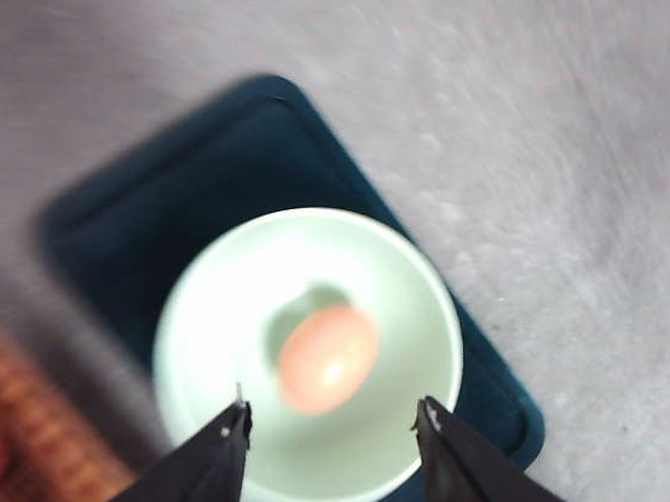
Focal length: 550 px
camera depth of the egg @ (x=328, y=356): 0.299 meters
the egg @ (x=328, y=356) real width: 0.062 meters
